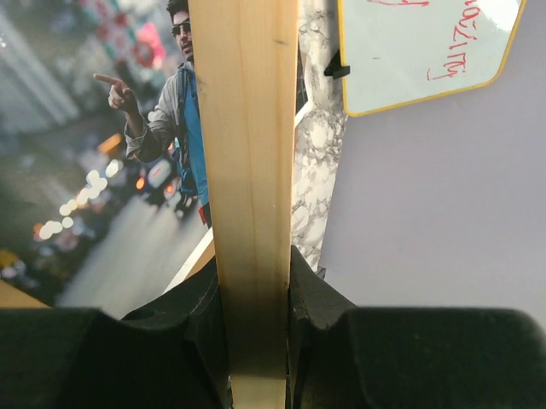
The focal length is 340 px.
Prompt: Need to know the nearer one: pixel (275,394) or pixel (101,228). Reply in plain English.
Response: It looks like pixel (275,394) is nearer.

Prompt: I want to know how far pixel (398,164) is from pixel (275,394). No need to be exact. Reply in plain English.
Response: They're about 65cm apart.

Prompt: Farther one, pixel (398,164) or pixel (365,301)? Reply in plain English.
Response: Pixel (365,301) sits farther back.

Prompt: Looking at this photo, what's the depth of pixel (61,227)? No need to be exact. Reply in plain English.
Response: I'd say 23cm.

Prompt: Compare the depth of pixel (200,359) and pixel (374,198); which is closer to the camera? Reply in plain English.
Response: That would be pixel (200,359).

